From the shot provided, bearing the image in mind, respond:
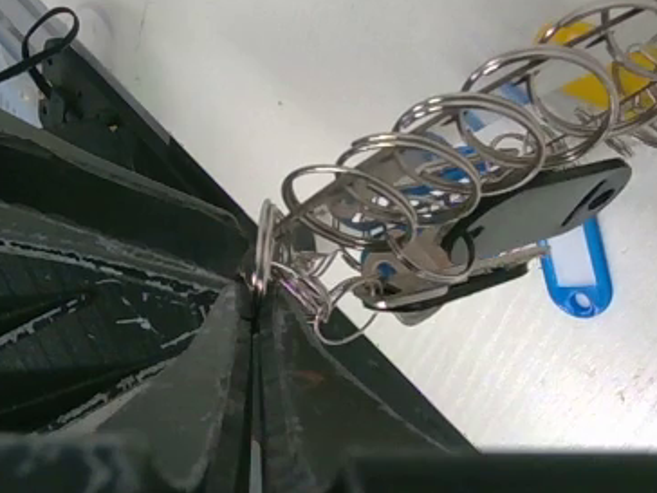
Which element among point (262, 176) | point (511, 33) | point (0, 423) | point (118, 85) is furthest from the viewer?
point (118, 85)

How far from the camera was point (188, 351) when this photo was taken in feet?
0.343

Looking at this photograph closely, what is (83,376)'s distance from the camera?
0.523 ft

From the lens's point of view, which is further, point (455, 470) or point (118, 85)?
point (118, 85)

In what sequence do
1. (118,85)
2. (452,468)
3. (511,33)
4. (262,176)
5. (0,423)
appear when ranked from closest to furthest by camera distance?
(452,468), (0,423), (511,33), (262,176), (118,85)

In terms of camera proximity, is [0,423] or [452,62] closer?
[0,423]

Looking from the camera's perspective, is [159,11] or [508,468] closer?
[508,468]

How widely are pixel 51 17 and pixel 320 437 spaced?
1.559ft

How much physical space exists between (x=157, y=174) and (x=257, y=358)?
34.4cm

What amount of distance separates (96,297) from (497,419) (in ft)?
0.690

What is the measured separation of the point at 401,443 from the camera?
75 mm

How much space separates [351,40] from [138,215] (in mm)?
166

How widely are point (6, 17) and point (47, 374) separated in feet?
1.512

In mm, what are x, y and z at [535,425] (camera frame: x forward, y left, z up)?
(307, -78, -67)

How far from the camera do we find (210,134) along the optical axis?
40.0 cm

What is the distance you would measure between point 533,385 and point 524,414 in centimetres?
1.4

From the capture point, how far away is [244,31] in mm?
359

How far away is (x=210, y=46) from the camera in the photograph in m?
0.379

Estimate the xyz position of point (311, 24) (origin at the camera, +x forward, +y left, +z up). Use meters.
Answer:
(0.328, 0.008, 0.095)

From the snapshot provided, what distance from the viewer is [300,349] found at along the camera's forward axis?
106 mm

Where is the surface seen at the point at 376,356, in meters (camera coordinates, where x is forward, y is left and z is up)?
(0.360, -0.021, -0.049)

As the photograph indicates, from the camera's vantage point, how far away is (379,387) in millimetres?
364

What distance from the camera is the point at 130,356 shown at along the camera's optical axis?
6.32 inches
